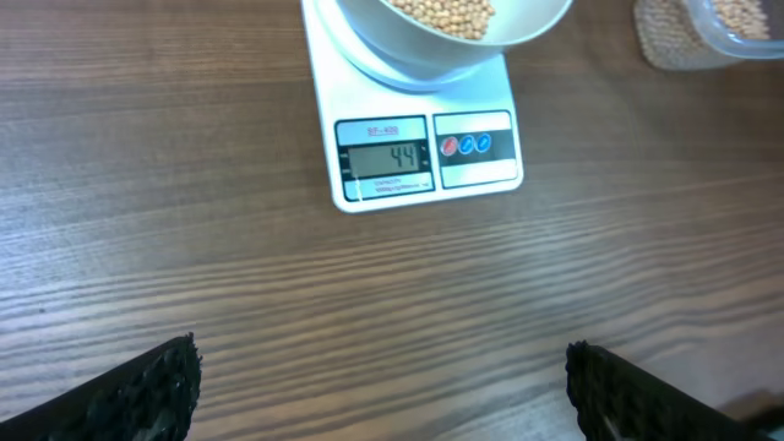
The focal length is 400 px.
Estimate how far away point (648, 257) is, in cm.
36.0
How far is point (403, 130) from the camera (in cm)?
28.0
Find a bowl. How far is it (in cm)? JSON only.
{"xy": [418, 44], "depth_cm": 21.8}
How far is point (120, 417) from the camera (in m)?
0.070
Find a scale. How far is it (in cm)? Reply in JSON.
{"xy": [420, 129], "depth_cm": 28.4}
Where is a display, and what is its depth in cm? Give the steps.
Position in the image: (387, 159)
Edge pixels: (351, 164), (418, 155)
Span in the image = √((418 − 351)² + (164 − 155)²) = 68 px
Actual span ≈ 4.9 cm
Depth = focal length × actual span ÷ span in the image = 400 × 4.9 ÷ 68 = 28.8 cm
